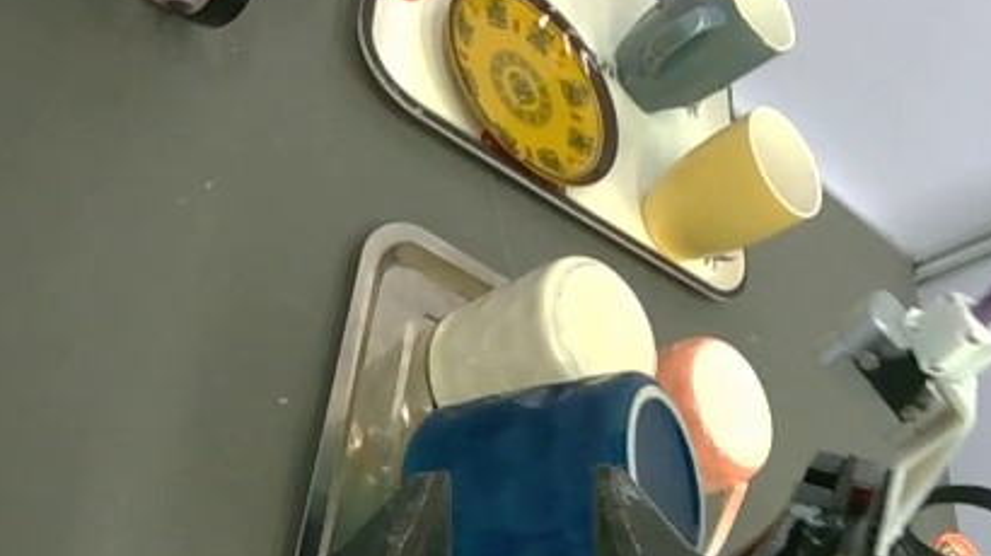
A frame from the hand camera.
Measuring the gap starting at the gripper and ending at the pink mug at (706, 375), which direction would the ruler point, from the camera's view, right or left? Right
Starting at the blue mug at (525, 453) in the picture, which horizontal direction leads toward the pink mug at (706, 375), left or right? Right
